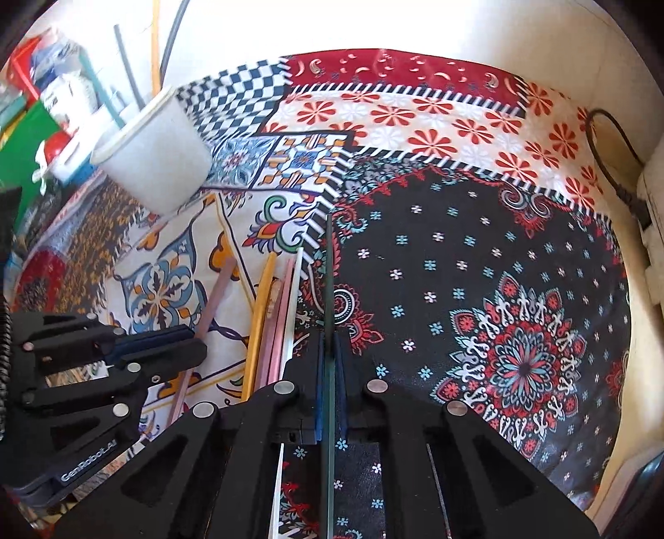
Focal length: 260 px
Depth check: is pixel (x=358, y=130) in front of the dark green stick at (x=329, y=265) from the camera's point of view? True or false?
Answer: False.
How far apart are the dark green stick at (x=329, y=265) and pixel (x=446, y=72) in real space, point to point?
Answer: 8.7 inches.
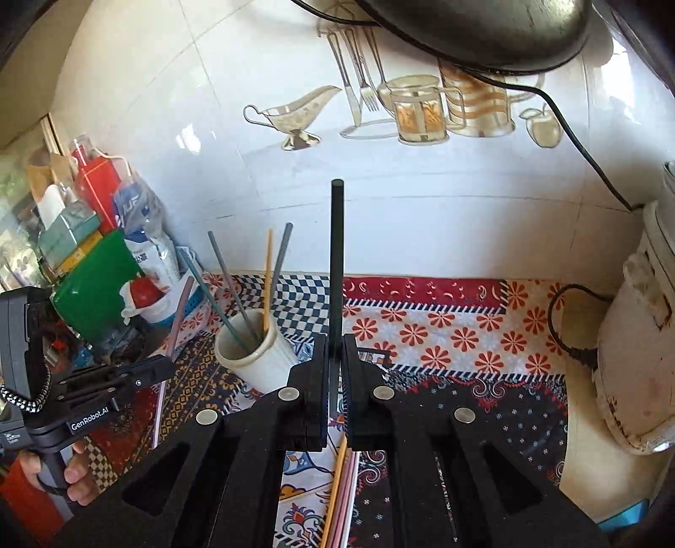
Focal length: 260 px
Depth check: is pixel (x=515, y=153) in front of the cup at (x=252, y=358) from the camera's point of view? True or false?
Answer: True.
How far apart are the cup at (x=252, y=358) and pixel (x=515, y=153) in real space, point to point?
Answer: 14.5 inches.
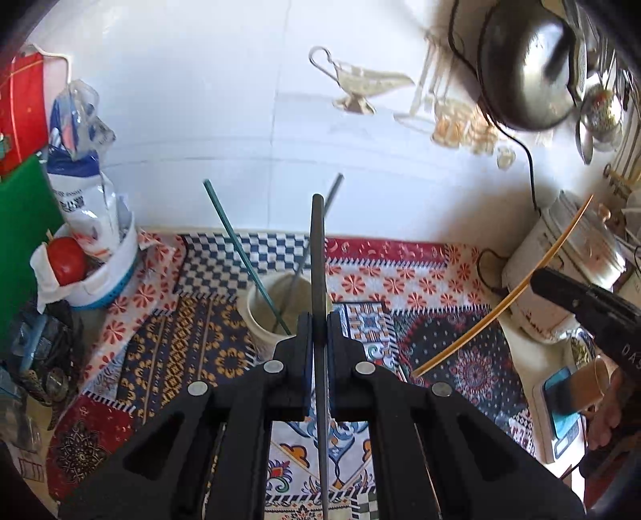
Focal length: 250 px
Depth check: is pixel (x=475, y=378) in front of the dark chopstick at (x=317, y=256) from the camera's point of view? True or false?
Answer: False.
How far apart are pixel (x=523, y=248) and the dark chopstick at (x=317, y=256) in real space, point to point?
Answer: 20.2 inches.
